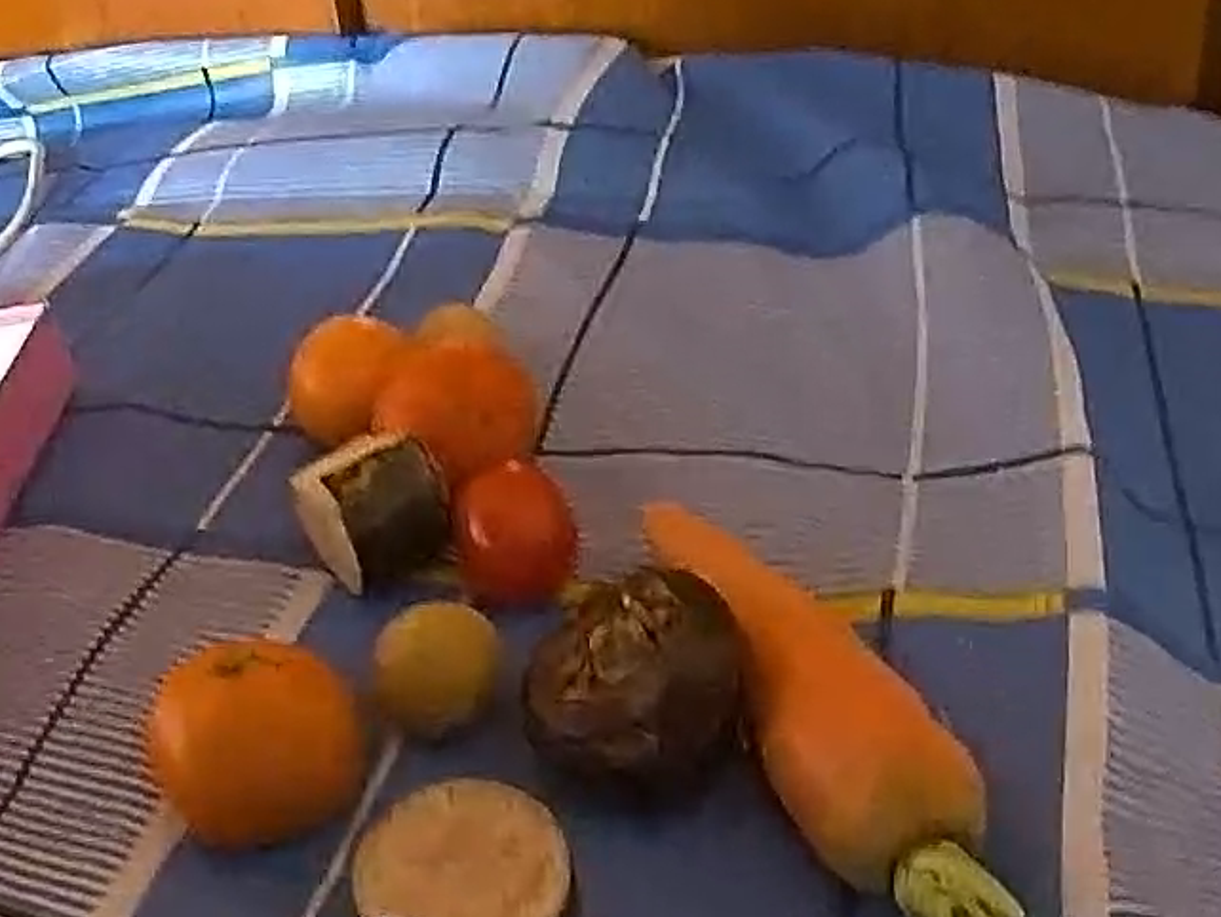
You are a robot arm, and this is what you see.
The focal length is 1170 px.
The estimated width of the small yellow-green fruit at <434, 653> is 2.5 cm.
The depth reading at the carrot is 18.4 cm.
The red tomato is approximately 2.6 cm in width.
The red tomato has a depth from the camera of 24.2 cm.
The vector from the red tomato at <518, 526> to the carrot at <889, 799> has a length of 10.3 cm.
